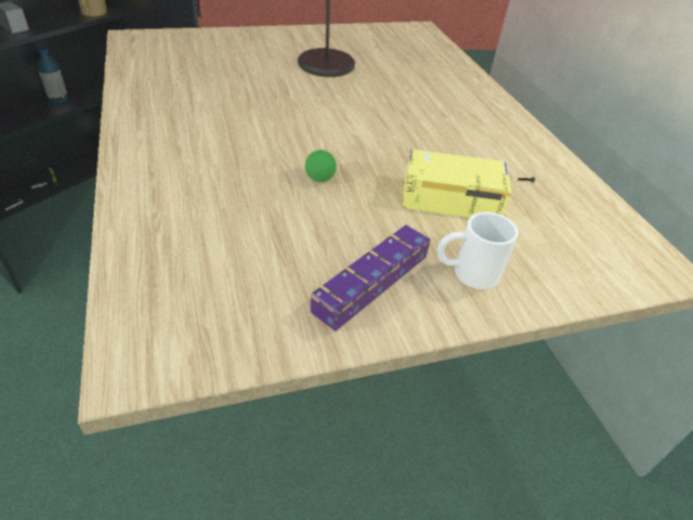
the camera and the mug located at [480, 254] less than 58 centimetres apart? True or false?
False

What's the z-distance of the ball located at [321, 166] from the camera? Round it.
About 90 centimetres

In this image, which is closer: the spot at pixel [393, 374] or the spot at pixel [370, 202]?
The spot at pixel [370, 202]

Farther one, the spot at pixel [470, 198] or the box located at [368, 277]?
The spot at pixel [470, 198]

In this image, is the spot at pixel [370, 301] over 60 centimetres away from the camera? True or false?
True

Is the spot at pixel [81, 35] less than 100 centimetres from the camera? True or false?
False

